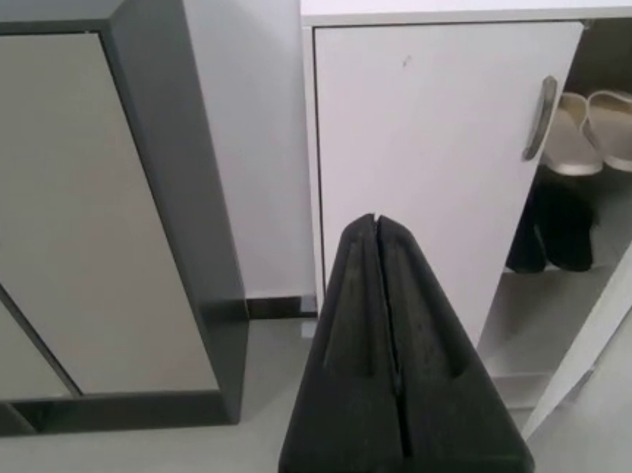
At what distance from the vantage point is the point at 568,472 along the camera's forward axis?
929 millimetres

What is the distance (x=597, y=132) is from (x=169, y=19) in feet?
2.01

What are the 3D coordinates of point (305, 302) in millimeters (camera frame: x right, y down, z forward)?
(-25, 165, 1183)

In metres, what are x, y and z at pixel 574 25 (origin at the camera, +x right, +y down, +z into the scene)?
(0.257, -0.210, 0.472)

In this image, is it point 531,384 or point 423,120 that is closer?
point 423,120

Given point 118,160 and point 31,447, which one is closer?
point 118,160

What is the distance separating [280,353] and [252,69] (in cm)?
64.3

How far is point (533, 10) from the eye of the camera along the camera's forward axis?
0.46 meters

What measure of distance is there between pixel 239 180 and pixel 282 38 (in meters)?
0.29

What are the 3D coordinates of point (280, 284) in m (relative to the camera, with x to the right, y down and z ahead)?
(-0.085, 0.119, 1.162)

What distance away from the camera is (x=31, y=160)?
568mm

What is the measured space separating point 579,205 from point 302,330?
675mm

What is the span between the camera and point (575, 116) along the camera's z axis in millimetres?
686

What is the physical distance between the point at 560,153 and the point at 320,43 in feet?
1.21

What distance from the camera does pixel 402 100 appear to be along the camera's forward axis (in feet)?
1.72

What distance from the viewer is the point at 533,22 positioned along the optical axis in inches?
18.52

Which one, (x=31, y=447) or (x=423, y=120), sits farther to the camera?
(x=31, y=447)

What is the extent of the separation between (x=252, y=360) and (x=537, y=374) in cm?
62.2

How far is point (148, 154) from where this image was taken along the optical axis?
57.2 cm

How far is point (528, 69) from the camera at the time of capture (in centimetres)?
50.1

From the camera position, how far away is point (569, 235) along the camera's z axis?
84.0 cm
